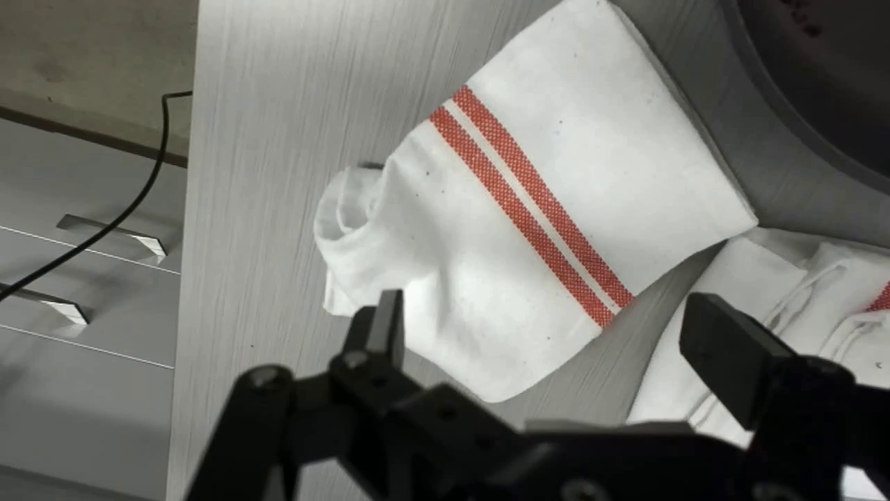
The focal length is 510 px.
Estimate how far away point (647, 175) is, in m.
0.245
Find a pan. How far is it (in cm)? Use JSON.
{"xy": [827, 91], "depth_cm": 22.6}
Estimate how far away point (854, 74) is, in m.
0.234
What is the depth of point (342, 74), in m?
0.246
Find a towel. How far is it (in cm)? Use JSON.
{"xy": [479, 264], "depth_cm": 25.3}
